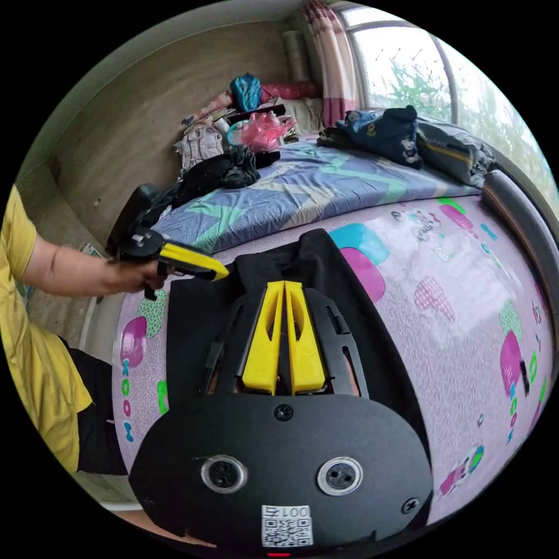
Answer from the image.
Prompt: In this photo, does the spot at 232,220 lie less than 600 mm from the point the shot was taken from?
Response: Yes.

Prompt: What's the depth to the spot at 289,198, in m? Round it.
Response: Approximately 0.40 m.

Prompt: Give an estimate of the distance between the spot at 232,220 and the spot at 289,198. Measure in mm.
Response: Approximately 163 mm.

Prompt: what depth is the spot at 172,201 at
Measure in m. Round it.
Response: Approximately 0.58 m.

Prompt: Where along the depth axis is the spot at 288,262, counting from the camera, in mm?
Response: Approximately 338 mm.

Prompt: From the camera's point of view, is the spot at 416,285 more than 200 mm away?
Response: Yes.

